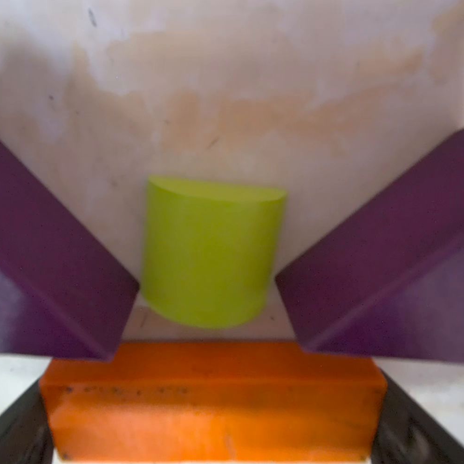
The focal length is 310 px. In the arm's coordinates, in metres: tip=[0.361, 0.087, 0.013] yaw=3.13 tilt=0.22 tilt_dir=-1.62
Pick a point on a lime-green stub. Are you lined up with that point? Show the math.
Lime-green stub: pixel (208, 254)
Spot straight below the gripper: (198, 395)
Gap right in the image ≈ 0.002 m
Gap up in the image ≈ 0.048 m
Image right, in the arm's axes = (cos(yaw), sin(yaw)) = (cos(3.13), sin(3.13)) = (-1.000, 0.012)
Image up, in the arm's axes = (-sin(yaw), cos(yaw)) = (-0.012, -1.000)
Move = gap right × image right + gap up × image up = 0.002 × (-1.000, 0.012) + 0.048 × (-0.012, -1.000) = (-0.003, -0.048) m
New position = tip + move = (0.361, 0.087) + (-0.003, -0.048) = (0.358, 0.039) m
Distance to move = √((-0.003)² + (-0.048)²) = 0.048 m
Lined up (within 0.02 m)? 0.048 ≥ 0.02, so no
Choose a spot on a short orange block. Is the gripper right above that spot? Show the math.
Short orange block: pixel (208, 404)
Spot straight below the gripper: (198, 395)
Gap right in the image ≈ 0.003 m
Gap up in the image ≈ 0.009 m (measured parallel to the ground, though from here the point appears below the landing spot)
Image right, in the arm's axes = (cos(yaw), sin(yaw)) = (cos(3.13), sin(3.13)) = (-1.000, 0.012)
Image up, in the arm's axes = (-sin(yaw), cos(yaw)) = (-0.012, -1.000)
Move = gap right × image right + gap up × image up = 0.003 × (-1.000, 0.012) + 0.009 × (-0.012, -1.000) = (-0.003, -0.009) m
New position = tip + move = (0.361, 0.087) + (-0.003, -0.009) = (0.358, 0.078) m
Distance to move = √((-0.003)² + (-0.009)²) = 0.009 m
Lined up (within 0.02 m)? 0.009 < 0.02, so yes
